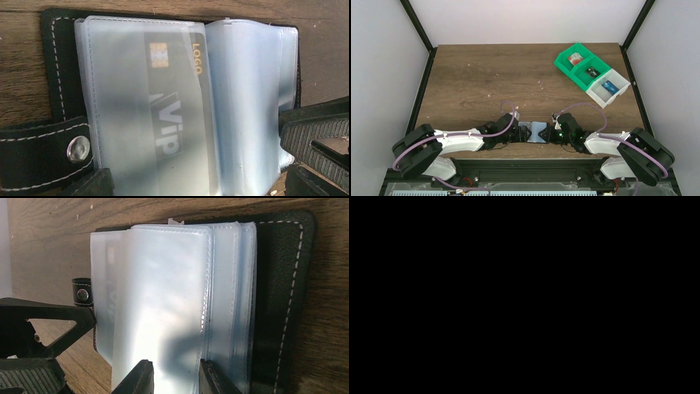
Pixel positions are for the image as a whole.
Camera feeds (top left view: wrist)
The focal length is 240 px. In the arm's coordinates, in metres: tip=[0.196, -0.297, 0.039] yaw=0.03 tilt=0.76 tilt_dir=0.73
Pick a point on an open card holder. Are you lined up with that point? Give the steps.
Open card holder: pixel (247, 105)
Where the gripper would land if lowered vertically: (176, 171)
Error right in the image ≈ 0.041 m
Error up in the image ≈ 0.030 m
Image right, in the arm's axes = (cos(yaw), sin(yaw)) = (cos(0.03), sin(0.03)) = (1.000, 0.030)
Image up, in the arm's axes = (-sin(yaw), cos(yaw)) = (-0.030, 1.000)
Move = error right * image right + error up * image up = 0.041 * (1.000, 0.030) + 0.030 * (-0.030, 1.000) = (0.040, 0.031) m
Goal = tip + move = (0.196, -0.297) + (0.040, 0.031) = (0.236, -0.266) m
Distance to move = sqrt(0.040^2 + 0.031^2) = 0.051 m
Lined up (within 0.02 m)? 0.051 >= 0.02, so no
